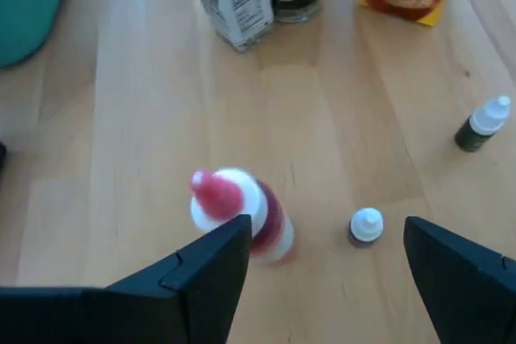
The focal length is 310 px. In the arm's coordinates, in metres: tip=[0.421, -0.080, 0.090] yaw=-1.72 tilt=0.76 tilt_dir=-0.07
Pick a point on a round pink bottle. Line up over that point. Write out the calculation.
Round pink bottle: at (240, 210)
Spot straight below the gripper: (325, 265)
Offset right in the image ~ -0.031 m
Offset up in the image ~ 0.006 m
Image right, in the arm's axes = (cos(yaw), sin(yaw)) = (cos(-1.72), sin(-1.72)) = (-0.149, -0.989)
Image up, in the arm's axes = (-sin(yaw), cos(yaw)) = (0.989, -0.149)
Move = offset right * image right + offset up * image up = -0.031 * (-0.149, -0.989) + 0.006 * (0.989, -0.149) = (0.011, 0.030) m
New position = tip + move = (0.421, -0.080) + (0.011, 0.030) = (0.432, -0.050) m
Length of the move = sqrt(0.011**2 + 0.030**2) = 0.032 m
Already lined up (within 0.02 m)? 0.032 >= 0.02, so no
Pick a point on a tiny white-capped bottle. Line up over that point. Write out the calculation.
Tiny white-capped bottle: at (366, 225)
Spot straight below the gripper: (325, 265)
Offset right in the image ~ 0.021 m
Offset up in the image ~ 0.014 m
Image right, in the arm's axes = (cos(yaw), sin(yaw)) = (cos(-1.72), sin(-1.72)) = (-0.149, -0.989)
Image up, in the arm's axes = (-sin(yaw), cos(yaw)) = (0.989, -0.149)
Move = offset right * image right + offset up * image up = 0.021 * (-0.149, -0.989) + 0.014 * (0.989, -0.149) = (0.011, -0.023) m
New position = tip + move = (0.421, -0.080) + (0.011, -0.023) = (0.432, -0.103) m
Length of the move = sqrt(0.011**2 + (-0.023)**2) = 0.025 m
Already lined up (within 0.02 m)? 0.025 >= 0.02, so no
